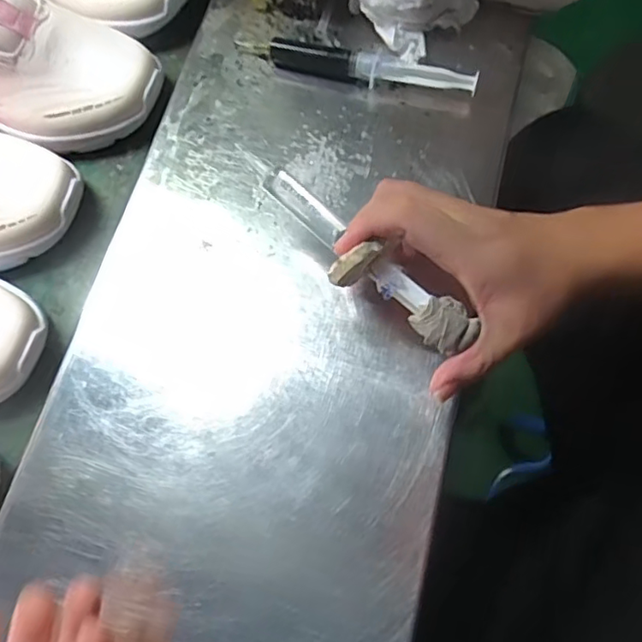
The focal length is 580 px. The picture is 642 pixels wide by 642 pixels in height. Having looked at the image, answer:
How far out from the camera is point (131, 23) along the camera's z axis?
439 millimetres

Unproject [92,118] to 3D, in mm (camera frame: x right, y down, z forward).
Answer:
(-161, -142, 409)

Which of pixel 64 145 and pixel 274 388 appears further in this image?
pixel 64 145

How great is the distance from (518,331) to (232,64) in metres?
0.276

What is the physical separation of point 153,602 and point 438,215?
9.92 inches

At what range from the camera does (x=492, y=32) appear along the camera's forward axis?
0.415 metres

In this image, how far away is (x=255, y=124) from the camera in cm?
40.2

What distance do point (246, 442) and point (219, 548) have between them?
0.191ft

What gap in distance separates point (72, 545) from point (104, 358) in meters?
0.108

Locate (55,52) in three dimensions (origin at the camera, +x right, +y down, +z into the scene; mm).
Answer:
(-180, -182, 394)

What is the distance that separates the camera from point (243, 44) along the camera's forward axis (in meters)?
0.416

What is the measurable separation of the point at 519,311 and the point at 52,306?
0.997ft

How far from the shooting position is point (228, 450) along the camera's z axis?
0.333 meters

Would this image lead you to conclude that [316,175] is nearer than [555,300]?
No

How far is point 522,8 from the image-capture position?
419 millimetres

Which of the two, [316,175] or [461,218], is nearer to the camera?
[461,218]

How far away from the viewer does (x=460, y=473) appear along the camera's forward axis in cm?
98.3

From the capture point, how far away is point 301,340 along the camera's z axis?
1.151 ft

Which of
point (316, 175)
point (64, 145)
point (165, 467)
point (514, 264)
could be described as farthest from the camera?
point (64, 145)

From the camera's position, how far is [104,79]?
399mm

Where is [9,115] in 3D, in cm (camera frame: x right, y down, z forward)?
(-22.3, -14.7, 41.7)

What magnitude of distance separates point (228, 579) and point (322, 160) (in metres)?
0.263

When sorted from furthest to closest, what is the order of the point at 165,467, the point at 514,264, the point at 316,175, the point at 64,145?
the point at 64,145, the point at 316,175, the point at 165,467, the point at 514,264
